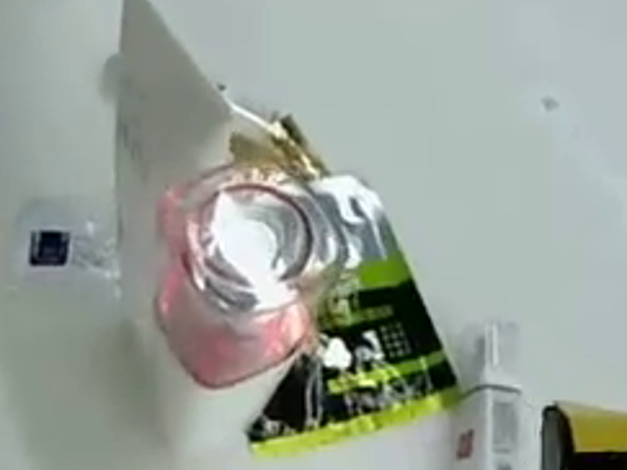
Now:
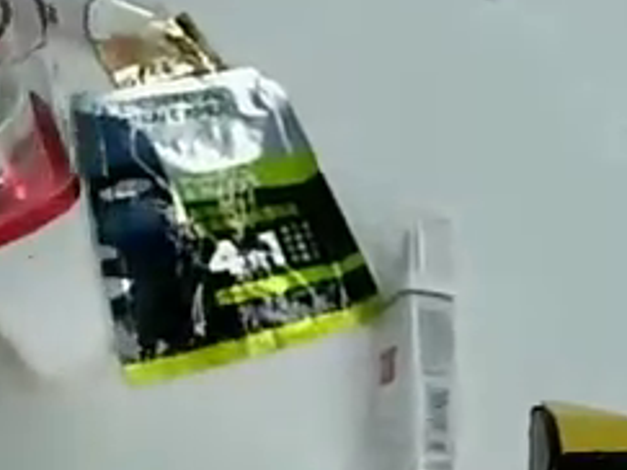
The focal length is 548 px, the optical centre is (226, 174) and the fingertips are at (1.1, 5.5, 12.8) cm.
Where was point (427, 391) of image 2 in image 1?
[496, 466]
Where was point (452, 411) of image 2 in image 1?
out of view
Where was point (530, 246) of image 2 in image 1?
[578, 343]
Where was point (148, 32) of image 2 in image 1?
[258, 134]
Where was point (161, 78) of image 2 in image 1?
[271, 181]
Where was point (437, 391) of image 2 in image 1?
[503, 465]
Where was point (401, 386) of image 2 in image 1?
[475, 461]
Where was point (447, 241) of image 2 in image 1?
[516, 342]
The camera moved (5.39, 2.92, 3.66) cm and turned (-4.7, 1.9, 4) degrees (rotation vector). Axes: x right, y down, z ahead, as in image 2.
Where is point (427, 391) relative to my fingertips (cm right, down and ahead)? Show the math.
In image 1: (496, 466)
Lens distortion: too large to triangulate
Estimated depth ≈ 19.0 cm
Right of the camera ≈ 7.8 cm
Down from the camera ≈ 8.4 cm
From the fingertips = (right, down, depth) - fingertips = (7.8, 8.4, 19.0) - (1.1, 5.5, 12.8) = (6.7, 2.9, 6.2) cm
If I closed now, would that point be between the fingertips? no
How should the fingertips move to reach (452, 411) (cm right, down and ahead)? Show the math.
In image 1: out of view, so can't triangulate
Estimated depth ≈ 18.5 cm
Right of the camera ≈ 8.8 cm
Down from the camera ≈ 9.2 cm
From the fingertips = (right, down, depth) - fingertips = (8.8, 9.2, 18.5) - (1.1, 5.5, 12.8) = (7.7, 3.7, 5.7) cm
If I closed now, would that point be between the fingertips? no
